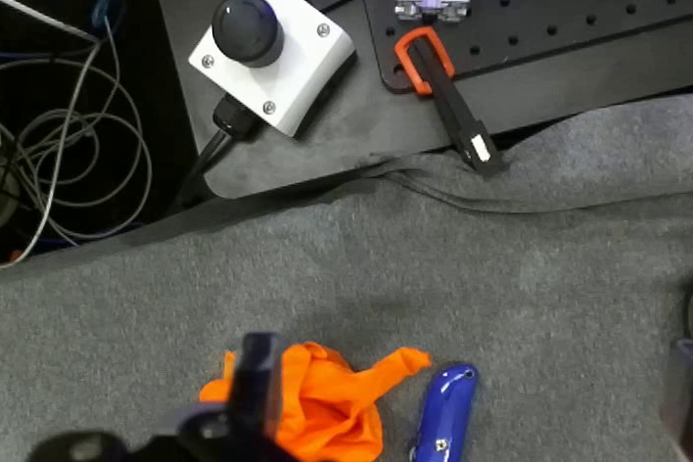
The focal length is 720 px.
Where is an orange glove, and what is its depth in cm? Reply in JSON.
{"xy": [332, 405], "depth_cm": 47.7}
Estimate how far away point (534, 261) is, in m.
0.510
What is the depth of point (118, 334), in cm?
55.2
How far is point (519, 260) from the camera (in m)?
0.512
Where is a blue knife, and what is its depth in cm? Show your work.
Position in the image: (442, 439)
Edges: (417, 437), (464, 446)
Size in the image = sqrt((464 - 417)^2 + (446 - 437)^2) = 48 px
Real size ≈ 3.4 cm
Depth = focal length * real size / size in the image = 720 * 3.4 / 48 = 51.0 cm
